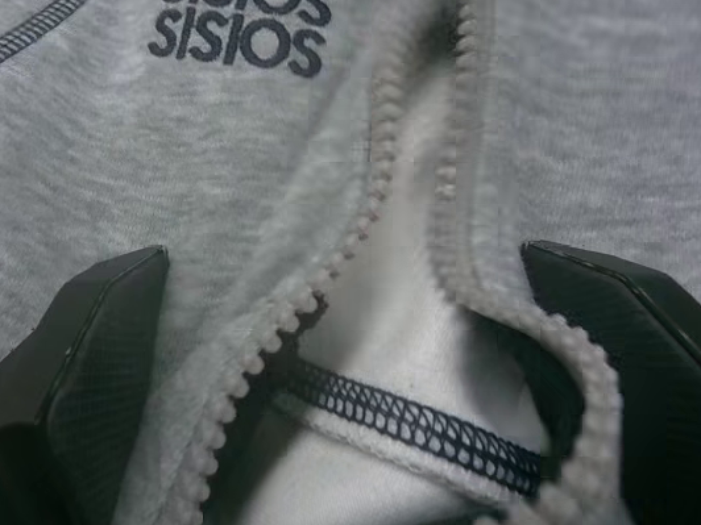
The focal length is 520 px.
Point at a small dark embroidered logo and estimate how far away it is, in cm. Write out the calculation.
Location: (212, 33)
Opposite edges: (164, 0), (319, 29)
Size in pixels = sqrt((319 - 164)^2 + (29 - 0)^2) = 158 px
Physical size: about 3.5 cm
Distance from the camera = focal length * physical size / size in pixels = 520 * 3.5 / 158 = 11.5 cm
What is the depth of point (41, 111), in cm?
10.2
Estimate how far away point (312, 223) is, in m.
0.095
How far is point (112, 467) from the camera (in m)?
0.069
